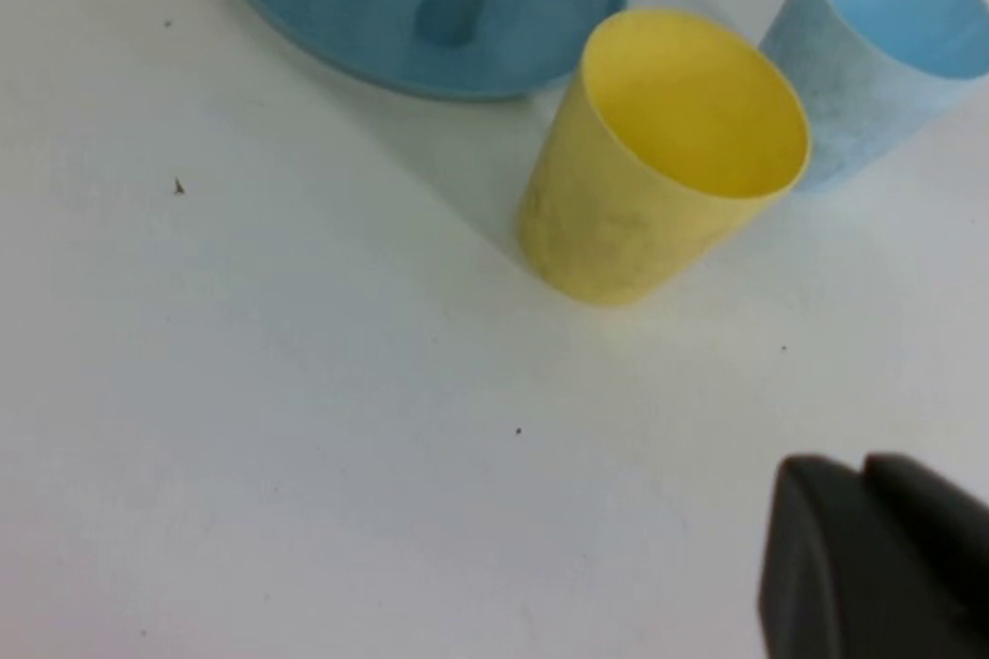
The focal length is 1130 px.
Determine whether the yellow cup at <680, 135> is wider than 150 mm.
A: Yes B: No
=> B: No
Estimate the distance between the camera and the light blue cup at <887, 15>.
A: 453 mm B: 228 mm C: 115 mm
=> A: 453 mm
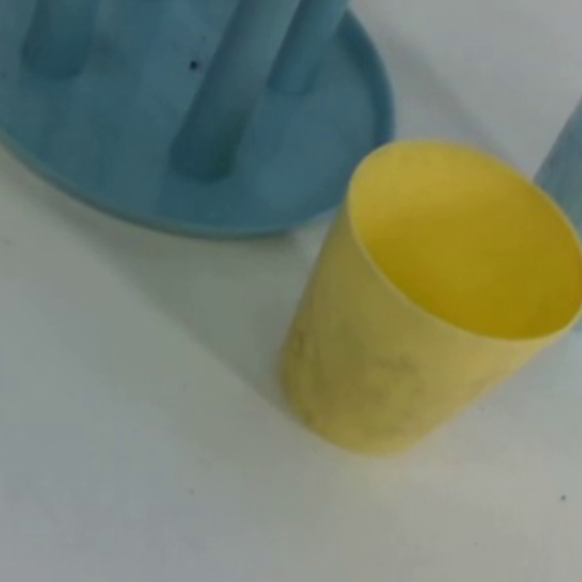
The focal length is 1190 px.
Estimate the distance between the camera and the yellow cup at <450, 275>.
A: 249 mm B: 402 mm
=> B: 402 mm
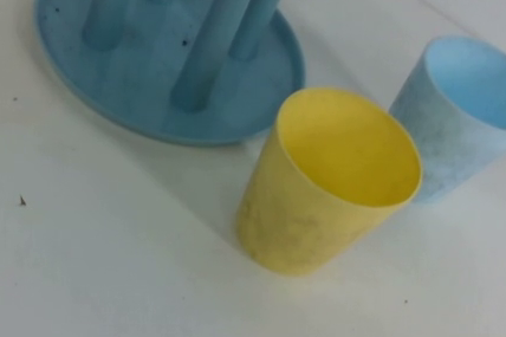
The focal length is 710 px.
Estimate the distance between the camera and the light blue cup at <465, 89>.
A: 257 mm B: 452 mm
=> B: 452 mm
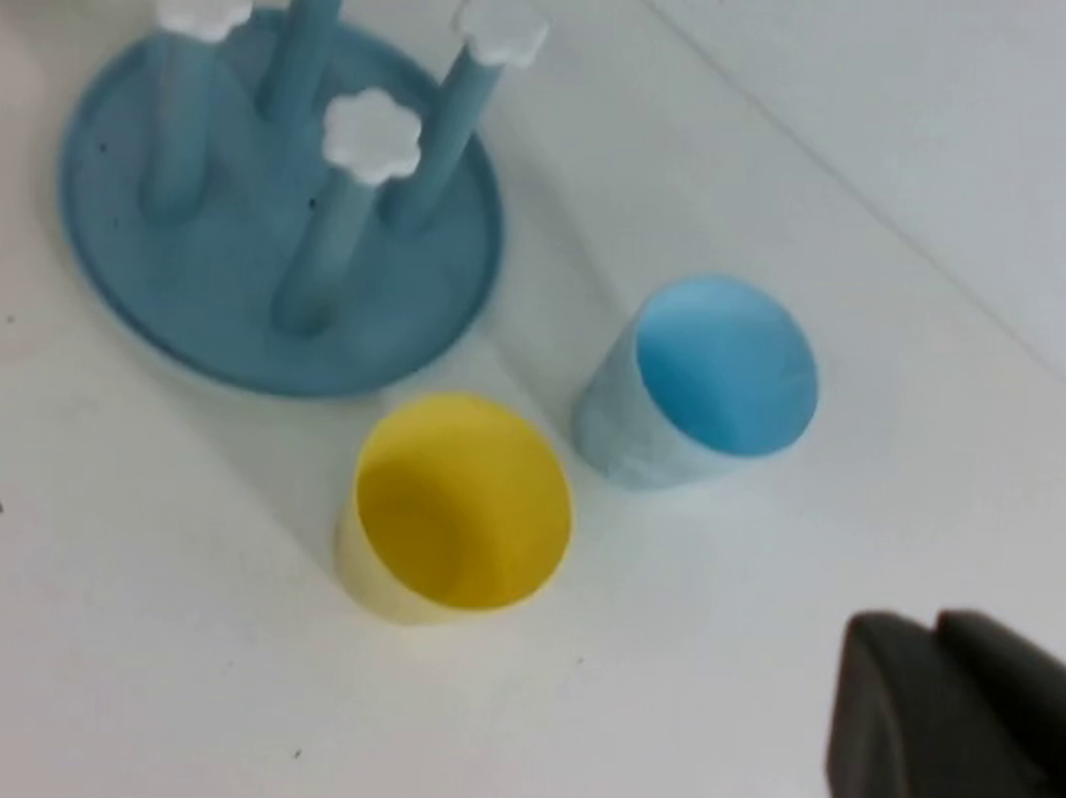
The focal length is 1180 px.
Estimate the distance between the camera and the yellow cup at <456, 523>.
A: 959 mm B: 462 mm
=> B: 462 mm
